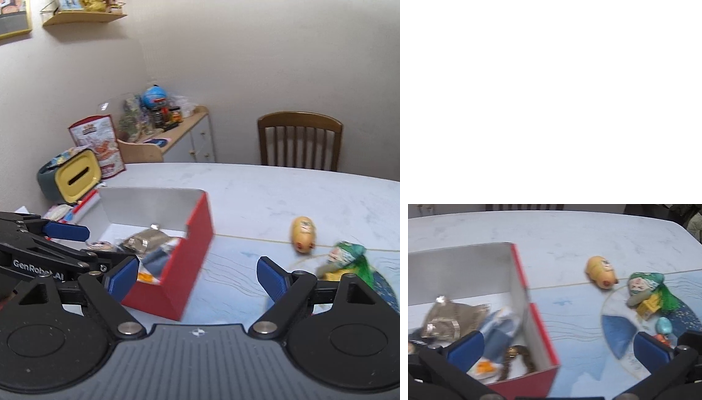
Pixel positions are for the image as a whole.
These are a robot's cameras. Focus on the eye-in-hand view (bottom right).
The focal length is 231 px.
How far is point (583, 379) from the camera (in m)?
0.314
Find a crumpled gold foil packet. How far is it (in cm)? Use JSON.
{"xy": [454, 319], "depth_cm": 29.3}
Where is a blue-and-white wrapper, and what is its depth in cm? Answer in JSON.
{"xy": [500, 331], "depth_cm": 29.4}
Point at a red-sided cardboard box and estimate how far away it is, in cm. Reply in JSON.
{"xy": [520, 270], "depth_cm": 30.8}
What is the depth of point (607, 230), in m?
0.640
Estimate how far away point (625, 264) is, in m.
0.536
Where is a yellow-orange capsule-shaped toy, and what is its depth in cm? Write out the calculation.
Pixel: (601, 273)
Edge pixels: (588, 260), (614, 285)
Apparent size = √((614 - 588)² + (285 - 260)²) = 36 px
True size ≈ 7.4 cm
Distance from the camera = focal length × true size / apparent size = 231 × 7.4 / 36 = 47.5 cm
